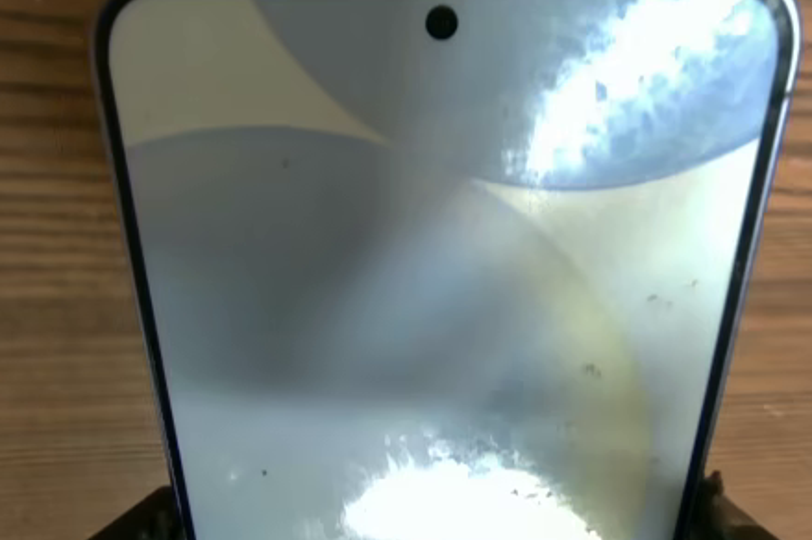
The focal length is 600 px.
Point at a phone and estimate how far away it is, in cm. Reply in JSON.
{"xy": [442, 163], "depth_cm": 7.1}
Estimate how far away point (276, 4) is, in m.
0.07
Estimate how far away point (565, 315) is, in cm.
7.7
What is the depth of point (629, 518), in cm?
8.9
